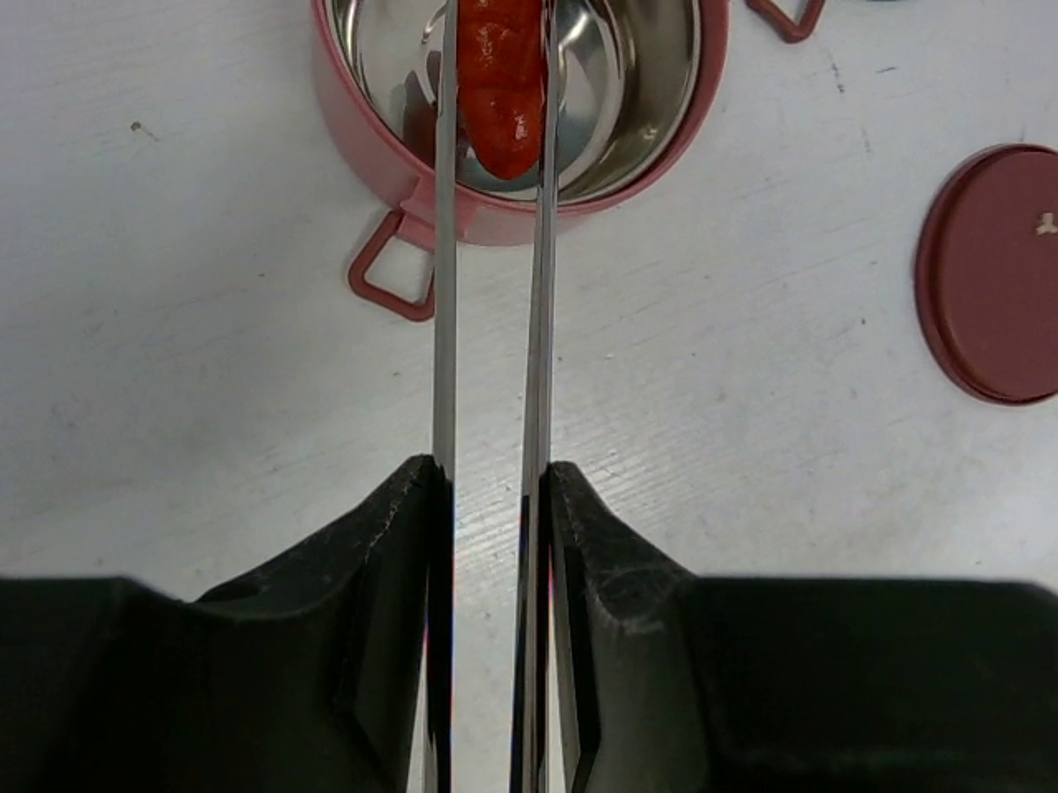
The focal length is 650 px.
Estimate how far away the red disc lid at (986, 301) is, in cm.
35.1
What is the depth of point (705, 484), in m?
0.317
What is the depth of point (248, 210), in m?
0.252
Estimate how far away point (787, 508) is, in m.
0.331
